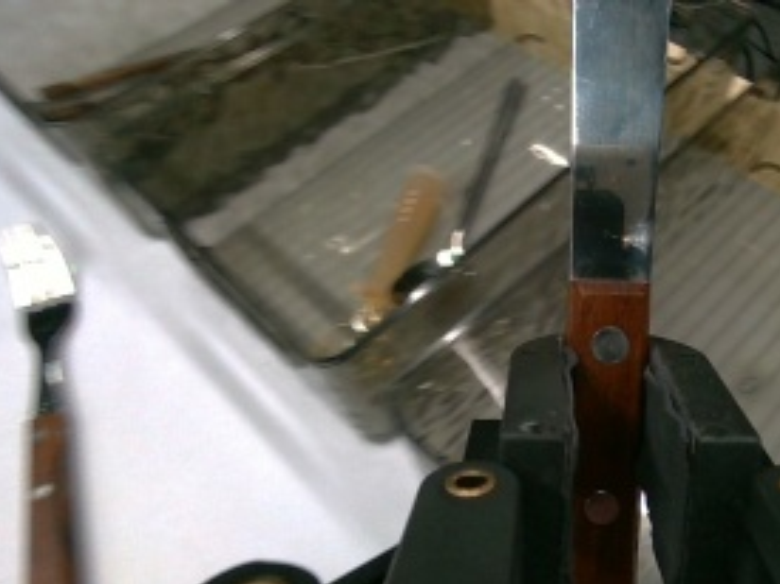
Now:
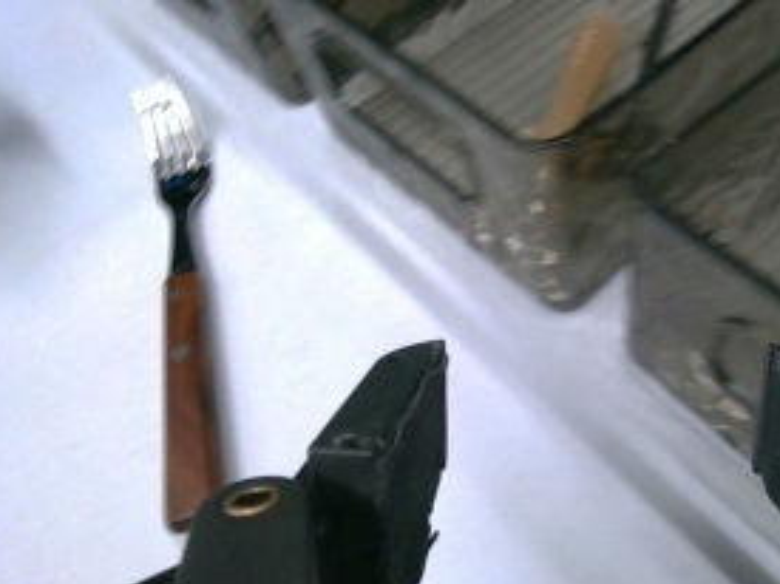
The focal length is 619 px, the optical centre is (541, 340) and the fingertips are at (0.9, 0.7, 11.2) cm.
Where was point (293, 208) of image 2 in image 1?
[153, 343]
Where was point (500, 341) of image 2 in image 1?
[329, 472]
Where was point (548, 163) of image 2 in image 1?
[333, 373]
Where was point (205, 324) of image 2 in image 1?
[67, 461]
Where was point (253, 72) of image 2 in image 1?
[118, 204]
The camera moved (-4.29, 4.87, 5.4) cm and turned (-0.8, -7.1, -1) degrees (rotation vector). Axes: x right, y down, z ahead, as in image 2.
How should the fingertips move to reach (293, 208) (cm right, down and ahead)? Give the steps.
In image 1: (153, 343)
Lens distortion: small
Corrected for the turn = (153, 343) rotated by (0.8, 7.1, 1) degrees = (253, 329)
Shift in y = 329 − 208 = 121 px
Pixels from centre = 329 − 340 = -11 px
Depth = (focal length × move down − pixels from centre × move ahead) / shift = (619 × 4.87 − (-11) × 5.4) / 121 = (3014.53 − (-59.4)) / 121 = 3073.93 / 121 = 25.4 cm
Right of the camera = (x − centre x) × depth / focal length = (293 − 541) × 25.4 / 619 = -10.2 cm
Down from the camera = (y − centre y) × depth / focal length = (208 − 340) × 25.4 / 619 = -5.4 cm
From the fingertips = (right, down, depth) − fingertips = (-10.2, -5.4, 25.4) − (0.9, 0.7, 11.2) = (-11.1, -6.1, 14.2) cm
Between the fingers? no
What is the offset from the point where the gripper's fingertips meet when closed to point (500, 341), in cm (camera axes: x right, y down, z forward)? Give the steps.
In image 1: (329, 472)
Lens distortion: small
Corrected for the turn = (329, 472) rotated by (0.8, 7.1, 1) degrees = (410, 456)
Shift in y = 456 − 341 = 115 px
Pixels from centre = 456 − 340 = 116 px
Depth = (focal length × move down − pixels from centre × move ahead) / shift = (619 × 4.87 − 116 × 5.4) / 115 = (3014.53 − 626.4) / 115 = 2388.13 / 115 = 20.8 cm
Right of the camera = (x − centre x) × depth / focal length = (500 − 541) × 20.8 / 619 = -1.4 cm
Down from the camera = (y − centre y) × depth / focal length = (341 − 340) × 20.8 / 619 = 0.0 cm
From the fingertips = (right, down, depth) − fingertips = (-1.4, 0.0, 20.8) − (0.9, 0.7, 11.2) = (-2.3, -0.7, 9.6) cm
Between the fingers? no
